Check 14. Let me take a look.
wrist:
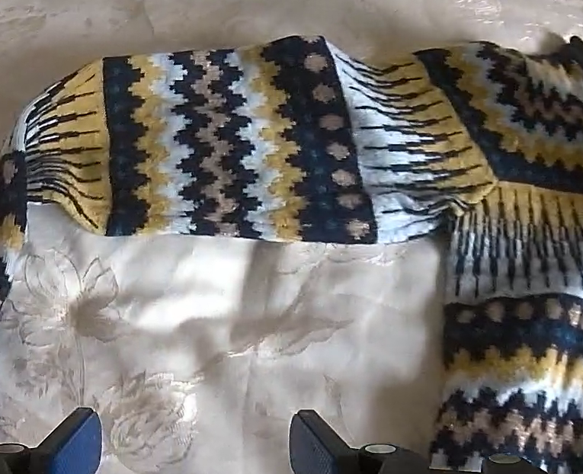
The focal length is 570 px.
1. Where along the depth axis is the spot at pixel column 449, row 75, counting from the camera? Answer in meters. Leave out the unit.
0.356
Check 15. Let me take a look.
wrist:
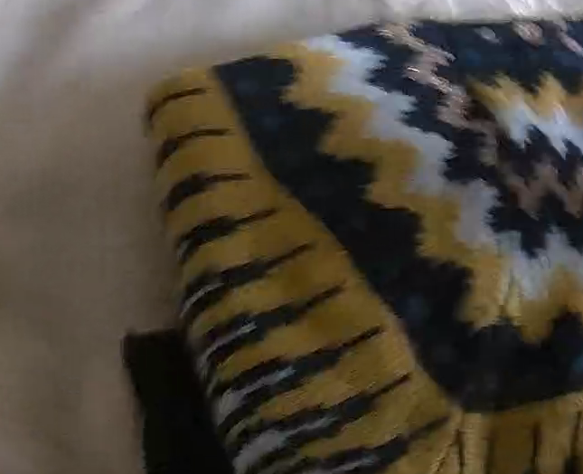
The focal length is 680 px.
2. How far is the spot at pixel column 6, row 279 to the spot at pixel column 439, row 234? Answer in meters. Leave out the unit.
0.108
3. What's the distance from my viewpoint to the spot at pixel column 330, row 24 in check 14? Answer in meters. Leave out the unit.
0.371
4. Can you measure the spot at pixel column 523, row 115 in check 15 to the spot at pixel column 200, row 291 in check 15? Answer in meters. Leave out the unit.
0.111
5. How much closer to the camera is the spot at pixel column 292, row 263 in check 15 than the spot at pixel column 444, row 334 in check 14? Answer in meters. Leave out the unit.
0.130
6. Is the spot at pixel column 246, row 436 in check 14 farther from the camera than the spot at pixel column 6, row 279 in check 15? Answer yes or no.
Yes
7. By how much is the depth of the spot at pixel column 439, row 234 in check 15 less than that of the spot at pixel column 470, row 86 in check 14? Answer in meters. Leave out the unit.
0.194
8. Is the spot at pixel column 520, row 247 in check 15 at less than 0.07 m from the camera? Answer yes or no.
No
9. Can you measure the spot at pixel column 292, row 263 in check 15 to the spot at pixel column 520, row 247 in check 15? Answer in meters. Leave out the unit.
0.059
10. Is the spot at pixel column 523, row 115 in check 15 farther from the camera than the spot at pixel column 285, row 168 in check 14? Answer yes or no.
No
